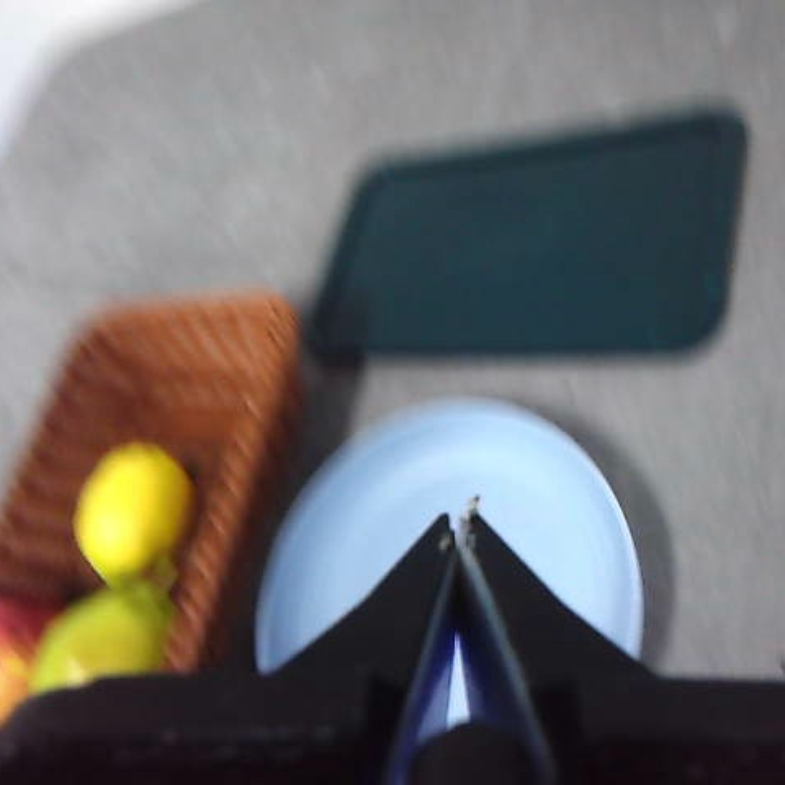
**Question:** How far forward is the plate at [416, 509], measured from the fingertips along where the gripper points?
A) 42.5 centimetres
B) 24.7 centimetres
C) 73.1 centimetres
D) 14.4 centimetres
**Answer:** B)

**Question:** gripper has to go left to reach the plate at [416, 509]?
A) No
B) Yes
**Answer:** B)

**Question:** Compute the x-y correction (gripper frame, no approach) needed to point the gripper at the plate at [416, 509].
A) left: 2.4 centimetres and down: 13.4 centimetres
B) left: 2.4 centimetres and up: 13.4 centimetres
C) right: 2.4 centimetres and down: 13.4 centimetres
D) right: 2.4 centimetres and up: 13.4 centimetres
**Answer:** A)

